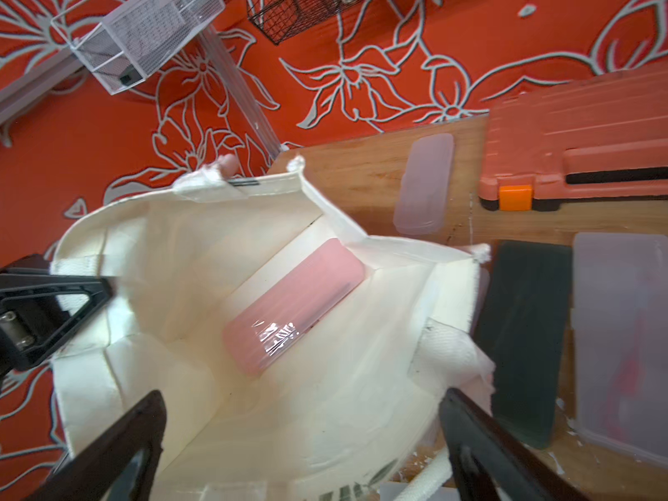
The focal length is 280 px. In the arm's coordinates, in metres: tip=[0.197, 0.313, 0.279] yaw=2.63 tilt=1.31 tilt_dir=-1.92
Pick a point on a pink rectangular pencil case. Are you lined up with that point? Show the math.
Pink rectangular pencil case: at (293, 304)
Going straight down, the gripper lands at: (445, 497)
Gap right in the image ≈ -0.114 m
Gap up in the image ≈ 0.176 m
Image right, in the arm's axes = (cos(yaw), sin(yaw)) = (cos(2.63), sin(2.63)) = (-0.872, 0.490)
Image up, in the arm's axes = (-sin(yaw), cos(yaw)) = (-0.490, -0.872)
Move = gap right × image right + gap up × image up = -0.114 × (-0.872, 0.490) + 0.176 × (-0.490, -0.872) = (0.013, -0.209) m
Goal = tip + move = (0.197, 0.313) + (0.013, -0.209) = (0.210, 0.104) m
Distance to move = √(0.013² + (-0.209)²) = 0.209 m
Lined up (within 0.02 m)? 0.209 ≥ 0.02, so no
